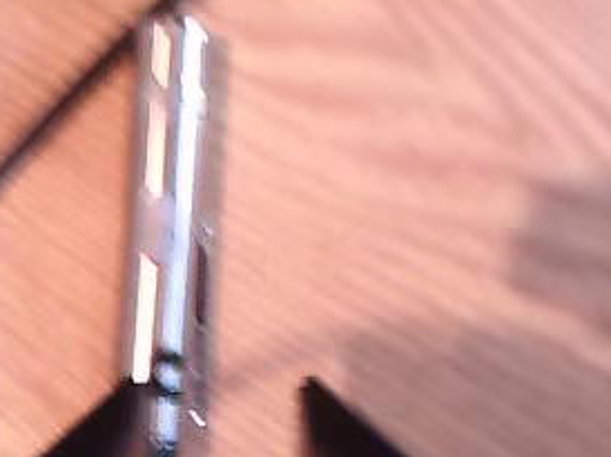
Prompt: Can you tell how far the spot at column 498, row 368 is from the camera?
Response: About 21.8 centimetres.

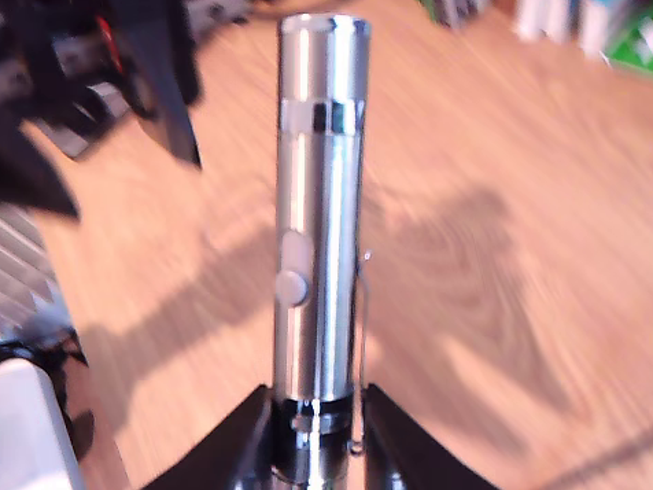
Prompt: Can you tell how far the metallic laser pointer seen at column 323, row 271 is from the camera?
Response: About 10.9 centimetres.

